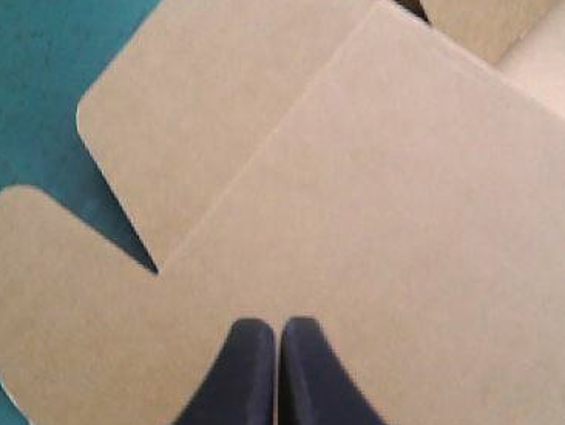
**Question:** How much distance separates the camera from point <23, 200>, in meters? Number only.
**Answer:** 0.422

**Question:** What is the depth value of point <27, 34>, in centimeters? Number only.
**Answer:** 46.9

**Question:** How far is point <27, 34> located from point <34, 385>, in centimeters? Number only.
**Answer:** 21.6

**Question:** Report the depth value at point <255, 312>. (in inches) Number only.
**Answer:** 13.6

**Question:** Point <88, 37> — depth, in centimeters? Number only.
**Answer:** 47.1

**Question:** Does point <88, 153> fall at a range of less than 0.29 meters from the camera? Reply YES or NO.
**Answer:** NO

